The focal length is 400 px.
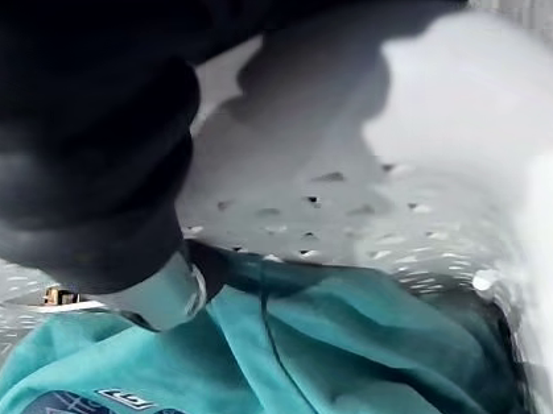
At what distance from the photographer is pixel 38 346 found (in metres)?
0.17

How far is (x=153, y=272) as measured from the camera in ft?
0.25

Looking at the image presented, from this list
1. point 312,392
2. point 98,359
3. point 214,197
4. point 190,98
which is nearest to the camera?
point 190,98

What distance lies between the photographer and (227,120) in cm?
6.7

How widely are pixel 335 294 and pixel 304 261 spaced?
0.02 meters

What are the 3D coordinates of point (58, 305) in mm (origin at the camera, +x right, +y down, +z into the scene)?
(-90, 41, 163)

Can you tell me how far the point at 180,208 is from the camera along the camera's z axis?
0.09 meters

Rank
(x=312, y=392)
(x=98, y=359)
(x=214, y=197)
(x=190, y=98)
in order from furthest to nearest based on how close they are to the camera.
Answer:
(x=98, y=359)
(x=312, y=392)
(x=214, y=197)
(x=190, y=98)

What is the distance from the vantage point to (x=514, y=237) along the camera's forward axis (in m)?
0.08

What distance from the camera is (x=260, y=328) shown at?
13.4cm

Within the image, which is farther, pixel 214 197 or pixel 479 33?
pixel 214 197

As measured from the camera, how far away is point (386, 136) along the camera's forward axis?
0.07 m

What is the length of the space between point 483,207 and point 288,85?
4.7cm

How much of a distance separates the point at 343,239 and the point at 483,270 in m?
0.07

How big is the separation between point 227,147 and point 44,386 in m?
0.17

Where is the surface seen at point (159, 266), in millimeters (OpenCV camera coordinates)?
(-23, 12, 77)

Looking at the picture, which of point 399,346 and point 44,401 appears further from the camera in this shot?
point 44,401

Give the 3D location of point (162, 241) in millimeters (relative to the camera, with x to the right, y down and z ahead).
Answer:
(-20, 6, 71)

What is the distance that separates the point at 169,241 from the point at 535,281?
6.6 centimetres

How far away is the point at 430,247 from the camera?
4.67 inches

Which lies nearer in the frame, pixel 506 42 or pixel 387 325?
pixel 506 42

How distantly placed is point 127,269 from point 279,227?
0.144 ft

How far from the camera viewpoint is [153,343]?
0.15 meters
